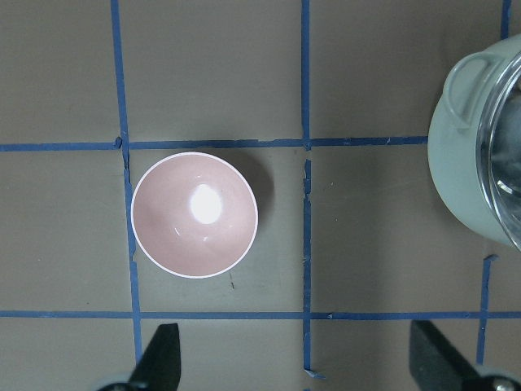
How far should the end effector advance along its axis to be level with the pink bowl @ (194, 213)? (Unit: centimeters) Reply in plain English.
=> To be level with the pink bowl @ (194, 213), the gripper must still advance 34.0 centimeters.
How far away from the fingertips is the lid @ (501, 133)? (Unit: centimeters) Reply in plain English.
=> The straight-line distance between the gripper tips and the lid @ (501, 133) is 39.7 centimeters.
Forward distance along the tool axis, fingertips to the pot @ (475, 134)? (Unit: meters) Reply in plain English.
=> The approach depth from the fingertips to the pot @ (475, 134) is about 0.204 meters.
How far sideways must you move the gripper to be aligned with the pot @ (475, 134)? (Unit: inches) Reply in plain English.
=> The left/right displacement of the pot @ (475, 134) relative to the tool tip is 7.4 inches to the right.
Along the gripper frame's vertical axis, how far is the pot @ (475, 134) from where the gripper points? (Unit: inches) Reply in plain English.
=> The up/down offset of the pot @ (475, 134) from the tool axis, in the tool frame, is 3.7 inches up.
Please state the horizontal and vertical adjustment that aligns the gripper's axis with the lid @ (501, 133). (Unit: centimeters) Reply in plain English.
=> To line the gripper up with the lid @ (501, 133) in its own frame, it should move 26.2 centimeters to the right and 10.0 centimeters up.
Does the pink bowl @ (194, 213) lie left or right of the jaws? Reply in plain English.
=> Relative to the gripper, the pink bowl @ (194, 213) is on the left.
